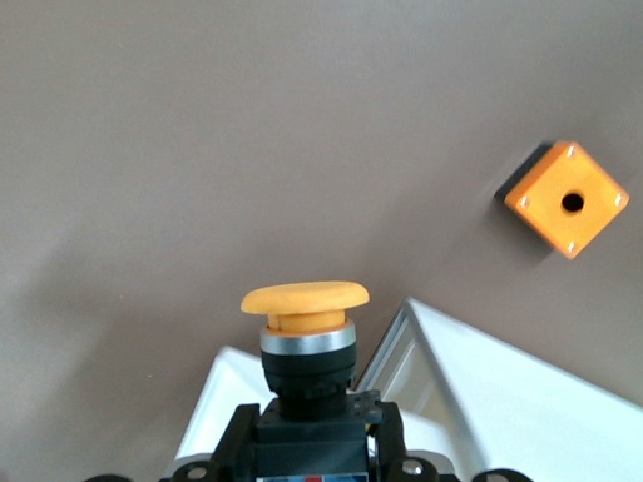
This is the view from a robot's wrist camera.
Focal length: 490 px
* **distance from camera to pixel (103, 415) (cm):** 55.8
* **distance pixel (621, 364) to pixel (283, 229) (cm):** 40.7
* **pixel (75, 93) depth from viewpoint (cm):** 47.5
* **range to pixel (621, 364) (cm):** 52.4
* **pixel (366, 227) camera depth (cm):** 49.6
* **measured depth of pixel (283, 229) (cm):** 50.0
